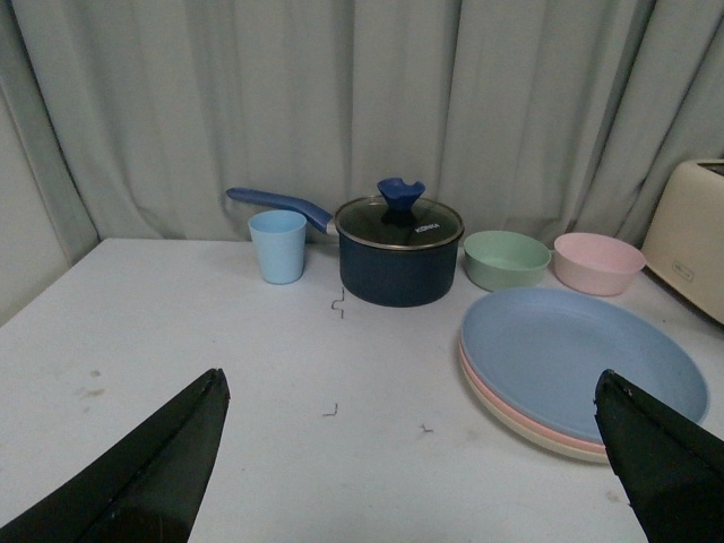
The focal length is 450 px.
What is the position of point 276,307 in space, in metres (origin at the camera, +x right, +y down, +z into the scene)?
(-0.108, 0.037, 0.574)

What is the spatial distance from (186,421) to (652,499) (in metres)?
0.087

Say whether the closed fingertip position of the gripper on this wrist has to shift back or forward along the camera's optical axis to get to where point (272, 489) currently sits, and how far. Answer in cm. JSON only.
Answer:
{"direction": "forward", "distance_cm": 25.4}

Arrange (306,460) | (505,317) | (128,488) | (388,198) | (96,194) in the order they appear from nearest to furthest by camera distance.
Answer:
(128,488), (306,460), (505,317), (388,198), (96,194)

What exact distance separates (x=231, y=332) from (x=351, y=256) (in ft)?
0.562

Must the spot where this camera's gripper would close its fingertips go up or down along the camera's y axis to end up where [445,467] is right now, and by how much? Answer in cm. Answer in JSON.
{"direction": "down", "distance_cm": 13.7}

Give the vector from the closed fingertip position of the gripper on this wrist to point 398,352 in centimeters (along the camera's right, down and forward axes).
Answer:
(3.2, 6.1, 40.0)

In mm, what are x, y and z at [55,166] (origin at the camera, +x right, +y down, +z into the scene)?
(-425, -155, 621)

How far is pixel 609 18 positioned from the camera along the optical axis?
52.1 cm

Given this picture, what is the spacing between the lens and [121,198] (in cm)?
67.2

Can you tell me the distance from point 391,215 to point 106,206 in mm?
441

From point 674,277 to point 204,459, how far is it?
0.695 m

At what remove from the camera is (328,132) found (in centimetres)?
60.9

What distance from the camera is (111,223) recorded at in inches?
27.82

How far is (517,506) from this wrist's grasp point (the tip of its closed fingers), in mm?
309

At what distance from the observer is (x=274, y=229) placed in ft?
2.071

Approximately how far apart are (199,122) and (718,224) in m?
0.664

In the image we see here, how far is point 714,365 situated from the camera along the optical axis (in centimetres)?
49.3

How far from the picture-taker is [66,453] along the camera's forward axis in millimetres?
383

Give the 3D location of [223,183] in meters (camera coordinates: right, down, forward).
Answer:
(-0.203, -0.138, 0.660)

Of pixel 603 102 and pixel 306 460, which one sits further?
pixel 603 102

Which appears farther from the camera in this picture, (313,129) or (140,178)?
(140,178)

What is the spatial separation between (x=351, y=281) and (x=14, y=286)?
1.406ft

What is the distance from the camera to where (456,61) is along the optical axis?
1.785ft

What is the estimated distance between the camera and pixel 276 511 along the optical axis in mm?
339

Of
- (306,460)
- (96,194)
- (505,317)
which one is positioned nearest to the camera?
(306,460)

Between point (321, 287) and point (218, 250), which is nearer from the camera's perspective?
point (321, 287)
